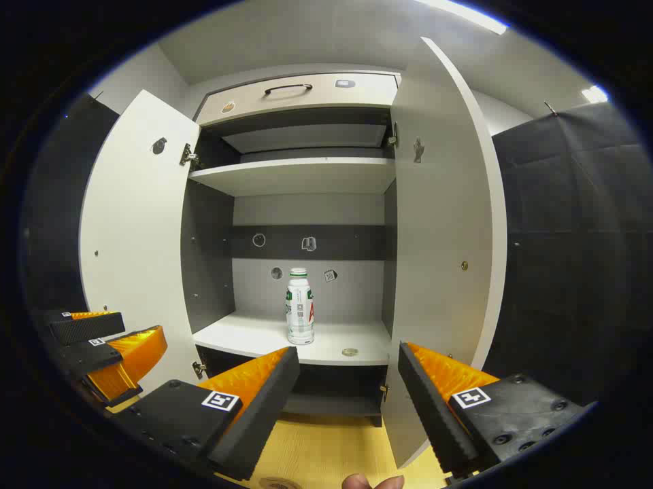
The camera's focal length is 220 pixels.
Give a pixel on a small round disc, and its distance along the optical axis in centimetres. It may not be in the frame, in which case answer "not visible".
column 349, row 352, 44 centimeters
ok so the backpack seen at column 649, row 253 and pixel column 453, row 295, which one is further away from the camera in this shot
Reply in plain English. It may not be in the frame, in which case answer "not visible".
not visible
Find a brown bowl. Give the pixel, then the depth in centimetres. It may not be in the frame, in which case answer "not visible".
not visible
